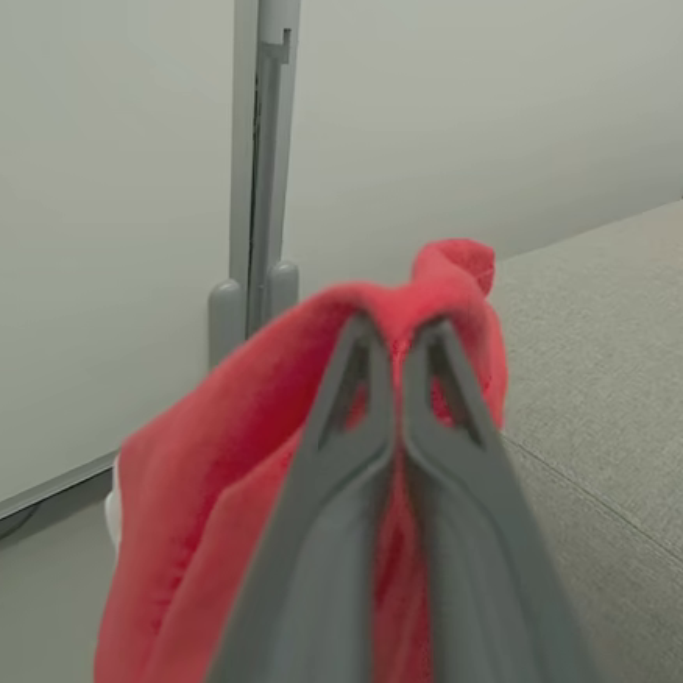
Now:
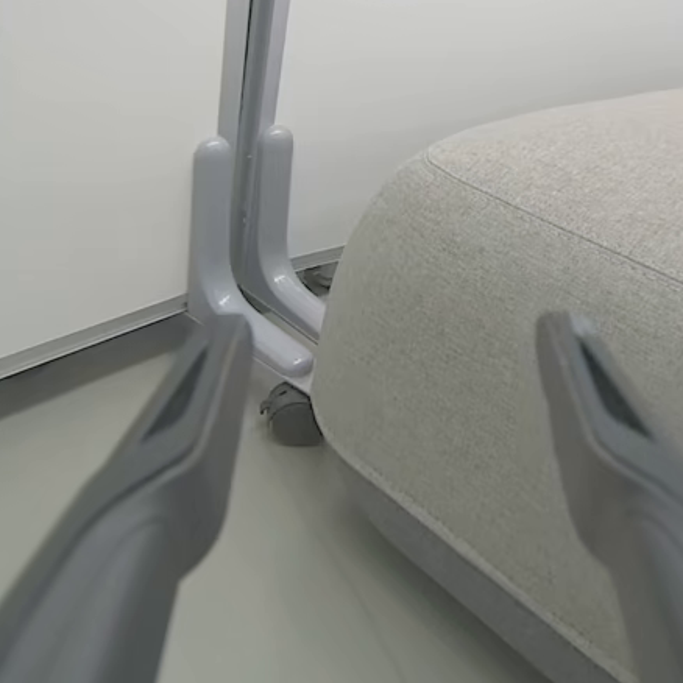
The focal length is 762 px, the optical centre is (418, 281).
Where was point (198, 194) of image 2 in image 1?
[214, 328]
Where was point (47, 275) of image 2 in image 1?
[87, 409]
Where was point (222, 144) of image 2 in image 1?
[234, 285]
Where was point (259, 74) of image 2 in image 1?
[265, 223]
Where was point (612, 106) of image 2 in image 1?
[556, 263]
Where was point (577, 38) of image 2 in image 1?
[575, 139]
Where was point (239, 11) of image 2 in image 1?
[243, 178]
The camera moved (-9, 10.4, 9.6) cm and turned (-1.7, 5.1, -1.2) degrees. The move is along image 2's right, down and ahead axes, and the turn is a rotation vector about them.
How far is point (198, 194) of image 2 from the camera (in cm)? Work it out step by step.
In image 1: (214, 328)
Lens distortion: small
Corrected for the turn = (214, 328) rotated by (1.7, -5.1, 1.2) degrees = (139, 301)
Shift in y = 301 - 194 = 107 px
Pixels from centre = 301 - 281 = 20 px
Depth = (focal length · move down - pixels from centre · move ahead) / shift = (762 · 10.4 - 20 · 9.6) / 107 = (7924.8 - 192) / 107 = 7732.8 / 107 = 72.3 cm
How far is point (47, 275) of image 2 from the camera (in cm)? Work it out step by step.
In image 1: (87, 409)
Lens distortion: small
Corrected for the turn = (87, 409) rotated by (1.7, -5.1, 1.2) degrees = (2, 383)
Shift in y = 383 - 275 = 108 px
Pixels from centre = 383 - 281 = 102 px
Depth = (focal length · move down - pixels from centre · move ahead) / shift = (762 · 10.4 - 102 · 9.6) / 108 = (7924.8 - 979.2) / 108 = 6945.6 / 108 = 64.3 cm
